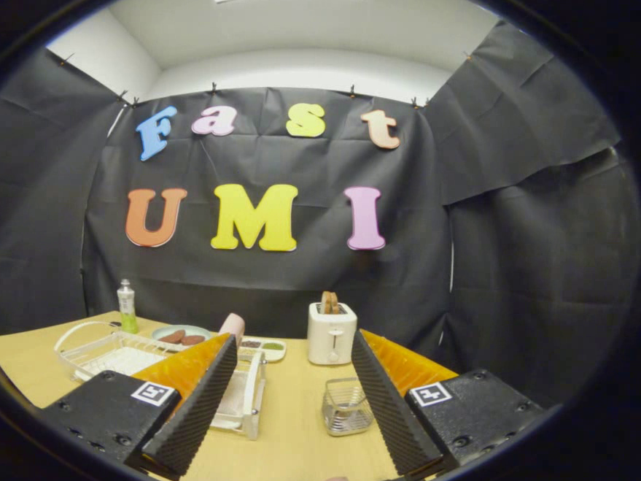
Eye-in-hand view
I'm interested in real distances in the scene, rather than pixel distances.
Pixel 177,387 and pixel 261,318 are 84 centimetres apart.
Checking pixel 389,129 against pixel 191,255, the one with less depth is pixel 191,255.
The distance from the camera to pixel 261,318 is 85 centimetres.
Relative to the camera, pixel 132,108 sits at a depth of 79 centimetres.
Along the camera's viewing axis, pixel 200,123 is 91 centimetres out.
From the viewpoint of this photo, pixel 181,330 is 64 centimetres away.
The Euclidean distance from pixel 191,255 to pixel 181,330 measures 35 centimetres.
